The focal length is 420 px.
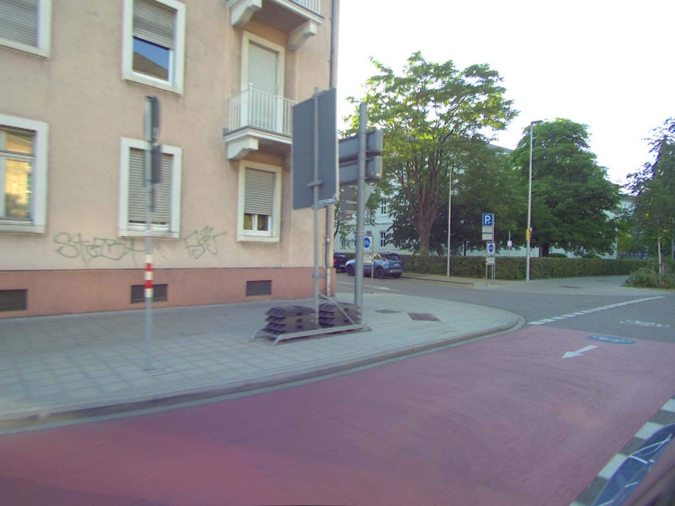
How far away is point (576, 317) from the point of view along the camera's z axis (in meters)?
10.6

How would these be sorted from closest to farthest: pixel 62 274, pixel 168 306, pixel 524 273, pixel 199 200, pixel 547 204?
pixel 62 274, pixel 168 306, pixel 199 200, pixel 524 273, pixel 547 204

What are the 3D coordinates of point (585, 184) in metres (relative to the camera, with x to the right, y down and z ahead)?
(19.78, -5.31, 35.18)

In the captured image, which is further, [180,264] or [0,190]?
[180,264]

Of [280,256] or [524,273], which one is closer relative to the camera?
[280,256]

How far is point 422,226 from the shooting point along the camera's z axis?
29067 millimetres

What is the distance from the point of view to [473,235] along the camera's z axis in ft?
109

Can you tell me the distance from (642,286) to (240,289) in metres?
20.7

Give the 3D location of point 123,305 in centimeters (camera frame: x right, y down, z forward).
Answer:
(-477, 114, 900)

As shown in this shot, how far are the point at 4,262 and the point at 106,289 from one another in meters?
1.90

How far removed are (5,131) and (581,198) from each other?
38987 millimetres

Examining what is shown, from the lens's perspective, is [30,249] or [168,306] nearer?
[30,249]

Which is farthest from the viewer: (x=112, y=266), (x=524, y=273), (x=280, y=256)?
(x=524, y=273)

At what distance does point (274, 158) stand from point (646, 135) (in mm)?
29970

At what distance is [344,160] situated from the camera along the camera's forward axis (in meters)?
9.99

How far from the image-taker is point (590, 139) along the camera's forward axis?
3894 cm

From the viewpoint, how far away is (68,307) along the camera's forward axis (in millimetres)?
8236

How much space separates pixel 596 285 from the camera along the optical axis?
21715 mm

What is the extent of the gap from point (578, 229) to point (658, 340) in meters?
30.4

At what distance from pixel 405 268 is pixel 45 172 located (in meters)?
24.4

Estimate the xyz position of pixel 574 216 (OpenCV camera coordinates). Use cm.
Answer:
(1922, -290, 3568)

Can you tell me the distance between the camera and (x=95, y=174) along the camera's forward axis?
28.2 feet

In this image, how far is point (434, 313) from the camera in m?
10.6
